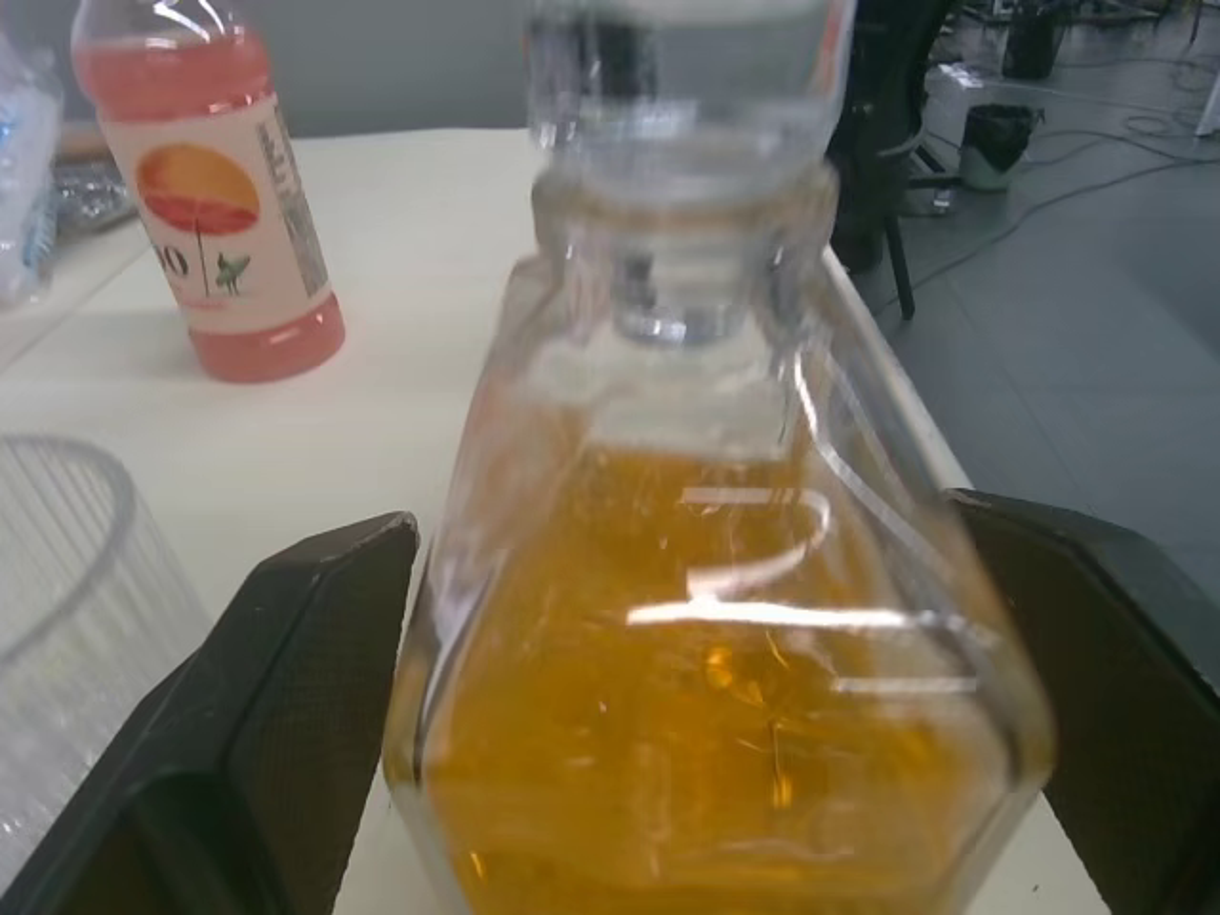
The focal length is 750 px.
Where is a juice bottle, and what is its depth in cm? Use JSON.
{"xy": [176, 75], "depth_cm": 25.1}
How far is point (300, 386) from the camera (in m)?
0.31
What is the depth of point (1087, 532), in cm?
7.3
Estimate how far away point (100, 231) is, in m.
0.45
